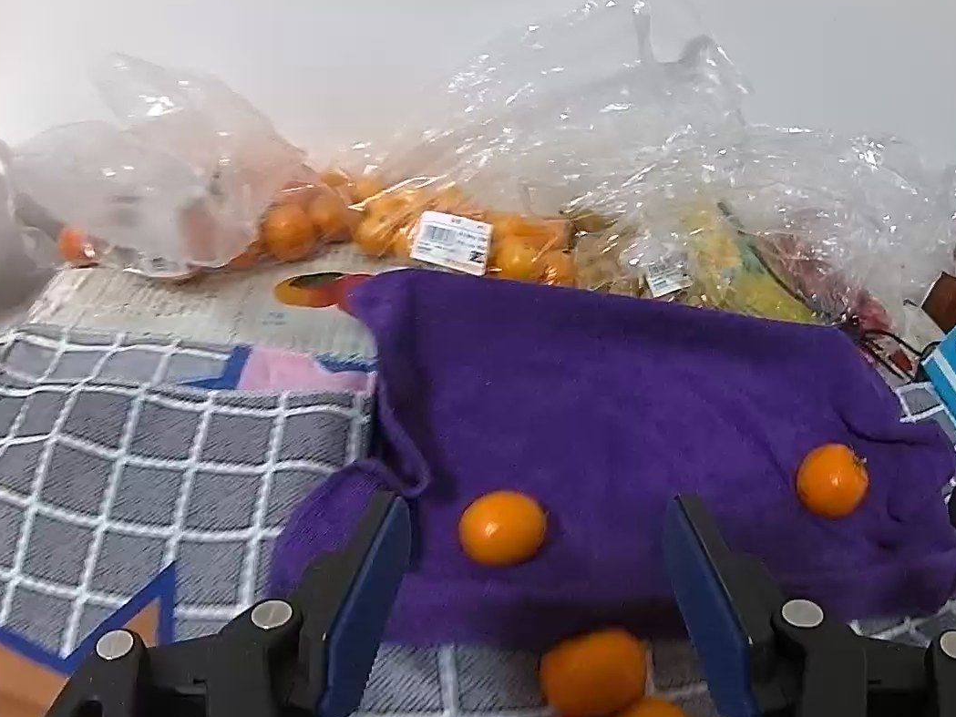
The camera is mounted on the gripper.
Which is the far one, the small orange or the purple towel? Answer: The purple towel.
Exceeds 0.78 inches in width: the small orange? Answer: yes
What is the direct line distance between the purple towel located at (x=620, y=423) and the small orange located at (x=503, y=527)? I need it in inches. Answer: The distance is about 4.7 inches.
